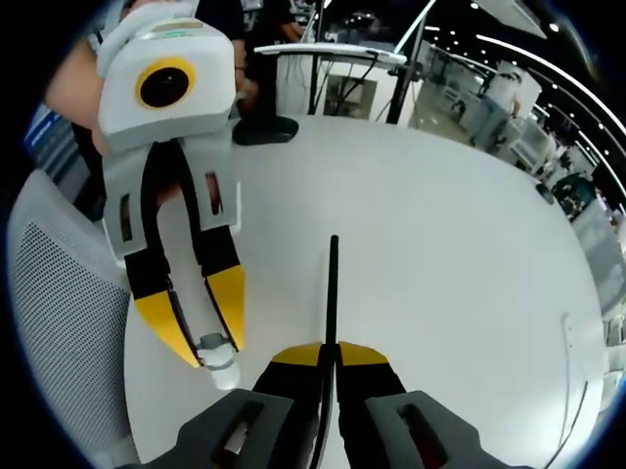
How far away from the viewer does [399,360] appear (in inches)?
5.02

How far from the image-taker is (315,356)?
8.5 cm

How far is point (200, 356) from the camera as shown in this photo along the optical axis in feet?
0.28

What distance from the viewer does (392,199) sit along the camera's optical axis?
0.726 ft

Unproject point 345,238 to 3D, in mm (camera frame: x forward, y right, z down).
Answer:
(184, 21, -3)

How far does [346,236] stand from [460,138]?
329.9 centimetres

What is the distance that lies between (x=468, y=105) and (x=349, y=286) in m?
4.05

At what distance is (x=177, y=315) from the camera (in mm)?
82

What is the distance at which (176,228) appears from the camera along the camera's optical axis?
171 mm

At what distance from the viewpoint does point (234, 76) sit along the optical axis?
0.235 ft

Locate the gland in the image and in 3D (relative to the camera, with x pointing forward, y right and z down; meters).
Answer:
[217, 359], at (0.088, -0.056, 0.063)

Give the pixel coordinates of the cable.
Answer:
[333,283]

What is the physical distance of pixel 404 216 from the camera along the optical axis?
0.684ft

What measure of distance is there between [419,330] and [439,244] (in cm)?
9.7

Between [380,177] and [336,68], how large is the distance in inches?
54.61

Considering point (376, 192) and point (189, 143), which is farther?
point (376, 192)

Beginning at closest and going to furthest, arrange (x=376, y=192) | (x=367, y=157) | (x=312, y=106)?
(x=376, y=192)
(x=367, y=157)
(x=312, y=106)

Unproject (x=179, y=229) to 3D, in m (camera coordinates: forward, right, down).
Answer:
(0.171, -0.143, -0.013)

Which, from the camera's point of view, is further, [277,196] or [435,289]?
[277,196]
